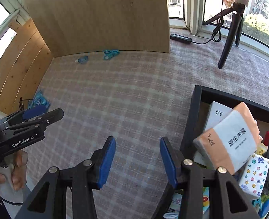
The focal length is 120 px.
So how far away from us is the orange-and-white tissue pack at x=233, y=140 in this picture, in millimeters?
125mm
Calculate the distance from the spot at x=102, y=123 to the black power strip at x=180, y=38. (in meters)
0.32m
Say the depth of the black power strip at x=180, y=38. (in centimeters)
29cm
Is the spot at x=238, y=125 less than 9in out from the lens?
Yes
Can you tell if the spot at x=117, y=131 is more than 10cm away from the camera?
Yes
